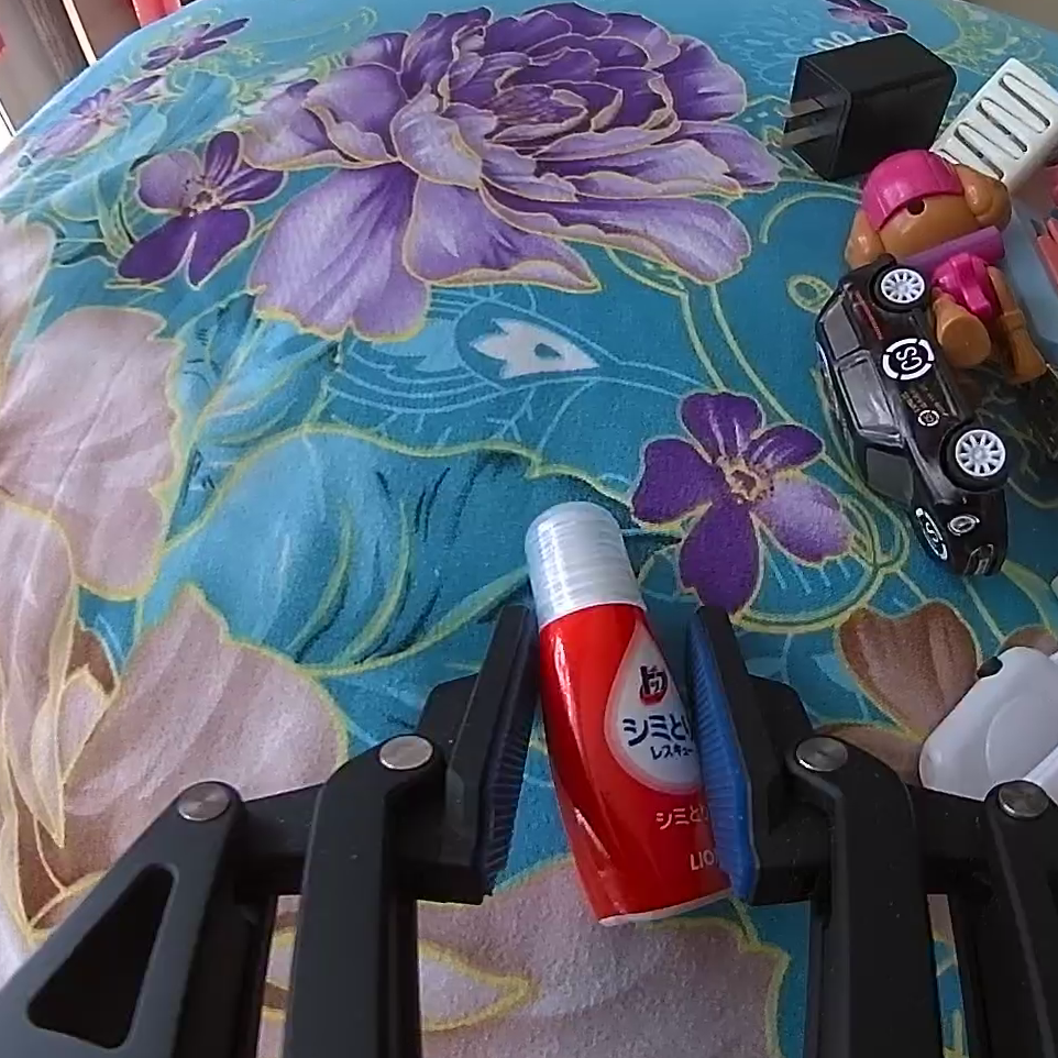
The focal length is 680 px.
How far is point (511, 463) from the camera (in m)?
0.14
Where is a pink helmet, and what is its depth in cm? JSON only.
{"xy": [907, 177], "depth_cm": 15.5}
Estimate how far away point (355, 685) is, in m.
0.12
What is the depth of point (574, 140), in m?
0.21
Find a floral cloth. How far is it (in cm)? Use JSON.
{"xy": [363, 266], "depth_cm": 17.8}
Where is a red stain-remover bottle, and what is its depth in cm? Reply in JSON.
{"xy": [620, 733], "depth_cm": 9.4}
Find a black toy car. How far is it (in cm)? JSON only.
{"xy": [919, 444], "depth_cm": 11.7}
